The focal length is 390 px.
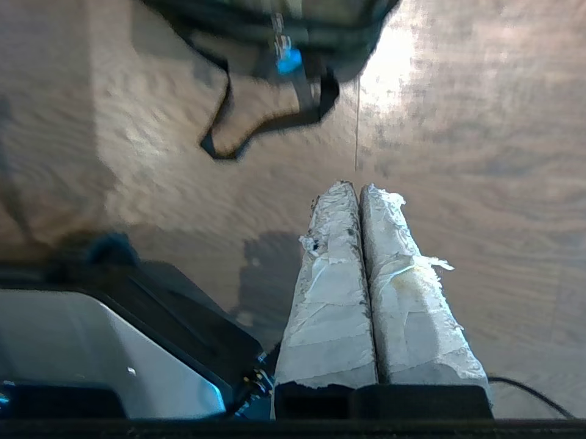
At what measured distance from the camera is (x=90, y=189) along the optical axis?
0.61 meters

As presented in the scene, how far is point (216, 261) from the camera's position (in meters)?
0.62

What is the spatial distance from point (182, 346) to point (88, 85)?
0.40 metres

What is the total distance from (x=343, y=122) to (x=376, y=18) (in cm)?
18.7

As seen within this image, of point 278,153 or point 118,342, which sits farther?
point 278,153

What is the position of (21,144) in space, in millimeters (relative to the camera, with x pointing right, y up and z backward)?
(-398, 111, -612)

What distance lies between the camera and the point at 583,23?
1.630 ft

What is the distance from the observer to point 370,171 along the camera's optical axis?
0.56 m

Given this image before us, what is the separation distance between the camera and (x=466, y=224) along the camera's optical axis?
1.847ft

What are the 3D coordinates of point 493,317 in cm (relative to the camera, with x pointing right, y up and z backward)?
(31.0, -15.3, -58.6)

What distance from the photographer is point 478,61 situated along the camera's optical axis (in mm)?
520

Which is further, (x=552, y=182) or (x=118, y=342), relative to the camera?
(x=552, y=182)

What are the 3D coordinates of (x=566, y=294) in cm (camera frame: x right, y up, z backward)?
(41.6, -11.4, -56.7)

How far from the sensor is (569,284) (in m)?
0.56

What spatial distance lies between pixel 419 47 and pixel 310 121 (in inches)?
7.00

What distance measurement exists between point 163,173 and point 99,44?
0.642 feet

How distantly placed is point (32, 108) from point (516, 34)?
689 millimetres

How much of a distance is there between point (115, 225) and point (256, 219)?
21.8 cm

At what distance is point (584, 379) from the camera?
592 mm

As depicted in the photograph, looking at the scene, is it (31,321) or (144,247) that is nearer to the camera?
(31,321)

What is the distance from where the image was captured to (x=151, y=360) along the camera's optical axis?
0.42 meters
